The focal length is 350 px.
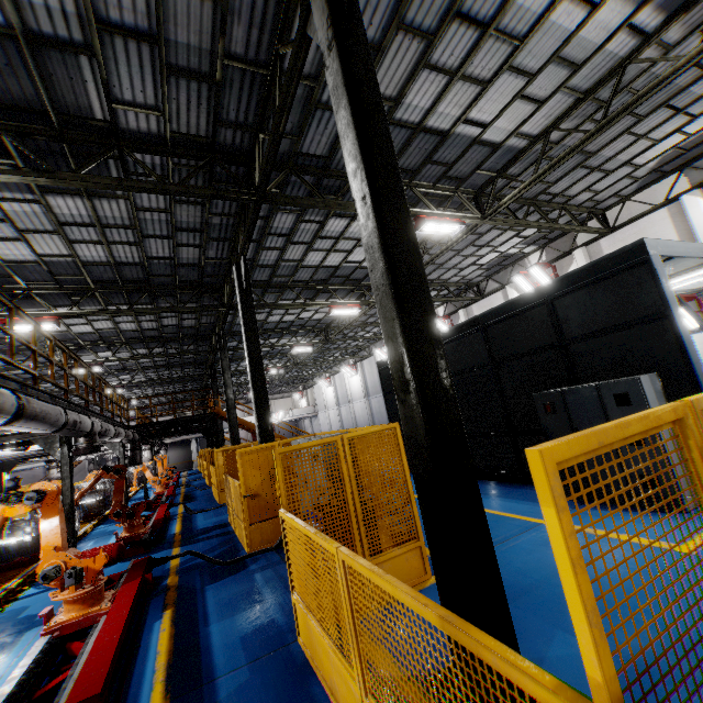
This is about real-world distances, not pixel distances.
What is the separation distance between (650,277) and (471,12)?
19.0 feet

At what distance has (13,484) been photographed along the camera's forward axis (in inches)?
559

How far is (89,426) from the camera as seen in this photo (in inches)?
314

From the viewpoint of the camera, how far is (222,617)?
5.14 meters

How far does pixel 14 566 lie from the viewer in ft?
30.9

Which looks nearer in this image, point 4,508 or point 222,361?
point 4,508

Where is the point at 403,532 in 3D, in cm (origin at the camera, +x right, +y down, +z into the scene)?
(76, 264, 513)

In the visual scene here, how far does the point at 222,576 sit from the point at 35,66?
375 inches

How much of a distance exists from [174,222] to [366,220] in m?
9.06

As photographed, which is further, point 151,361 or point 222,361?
point 151,361

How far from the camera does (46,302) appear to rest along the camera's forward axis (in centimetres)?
1265

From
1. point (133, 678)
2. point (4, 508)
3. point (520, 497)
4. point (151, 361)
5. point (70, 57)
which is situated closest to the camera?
point (133, 678)

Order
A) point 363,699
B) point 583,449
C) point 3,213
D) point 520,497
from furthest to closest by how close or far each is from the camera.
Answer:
point 3,213, point 520,497, point 363,699, point 583,449

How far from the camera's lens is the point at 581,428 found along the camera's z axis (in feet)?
22.4

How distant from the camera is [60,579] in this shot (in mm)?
5195

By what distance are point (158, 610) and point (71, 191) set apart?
9446mm

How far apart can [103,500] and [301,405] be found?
41302 mm

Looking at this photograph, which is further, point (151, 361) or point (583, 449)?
point (151, 361)

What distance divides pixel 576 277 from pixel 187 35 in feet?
27.7

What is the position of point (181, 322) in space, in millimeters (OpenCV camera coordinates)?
(-9173, -1573, 19000)

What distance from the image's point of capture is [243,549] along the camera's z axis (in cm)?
812

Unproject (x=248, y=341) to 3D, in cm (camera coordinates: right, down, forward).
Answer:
(-318, -32, 1089)

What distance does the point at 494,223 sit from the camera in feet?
40.1
